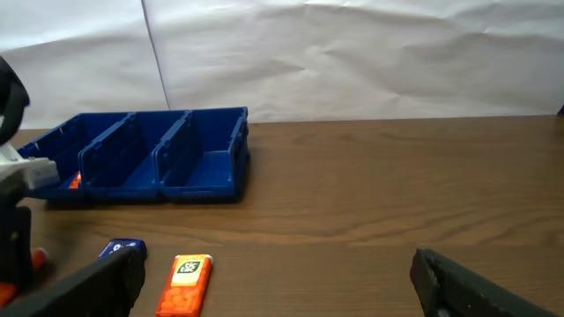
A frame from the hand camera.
After a vertical flip (top swapped with bottom), which half of the image would the part of the loose orange box at x=183, y=283 be in, right or left?
=> left
Laying a cloth over one half of the frame, left or right, which half leaves the part of the loose orange box at x=183, y=283 uncovered?
=> right
